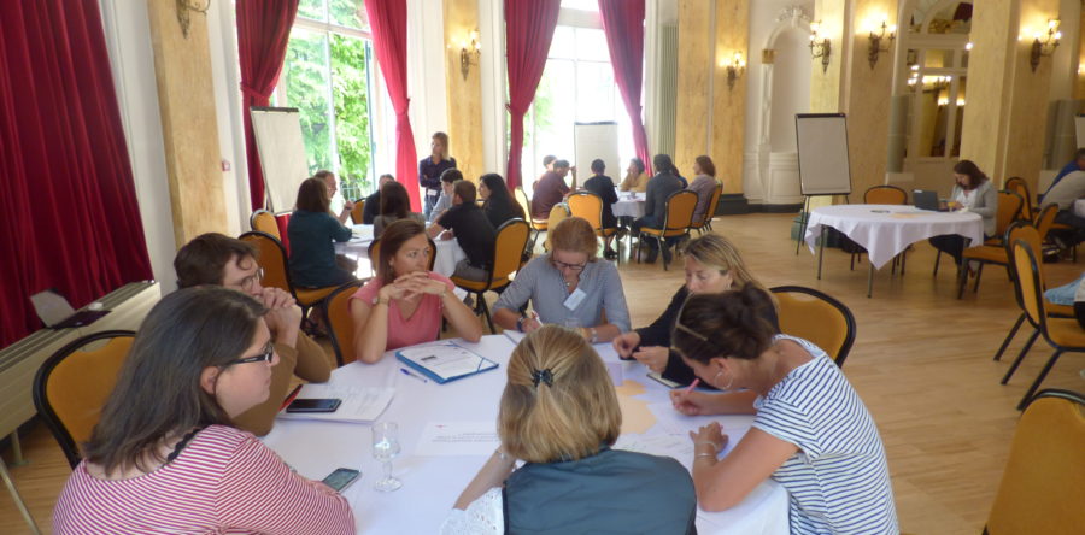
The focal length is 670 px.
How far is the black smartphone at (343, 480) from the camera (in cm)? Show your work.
Edge pixels: (321, 481), (361, 473)
Real size across the view ≈ 9.1 cm
Size in pixels = √((361 - 321)² + (481 - 473)²) = 41 px
Depth = focal length × real size / size in pixels = 670 × 9.1 / 41 = 148.7 cm
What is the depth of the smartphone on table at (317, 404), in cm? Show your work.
Edge pixels: (287, 406), (340, 405)
Real size across the view ≈ 15.0 cm
Size in pixels = √((340 - 287)² + (406 - 405)²) = 53 px
Depth = focal length × real size / size in pixels = 670 × 15.0 / 53 = 189.6 cm
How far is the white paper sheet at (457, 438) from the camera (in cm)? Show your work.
Edge pixels: (416, 444), (499, 441)
Real size across the view ≈ 21.3 cm
Size in pixels = √((499 - 416)² + (444 - 441)²) = 83 px
Depth = focal length × real size / size in pixels = 670 × 21.3 / 83 = 171.9 cm
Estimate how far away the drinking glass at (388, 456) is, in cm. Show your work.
Edge pixels: (384, 421), (390, 491)
Real size across the view ≈ 15.9 cm
Size in pixels = √((390 - 384)² + (491 - 421)²) = 70 px
Depth = focal length × real size / size in pixels = 670 × 15.9 / 70 = 152.2 cm
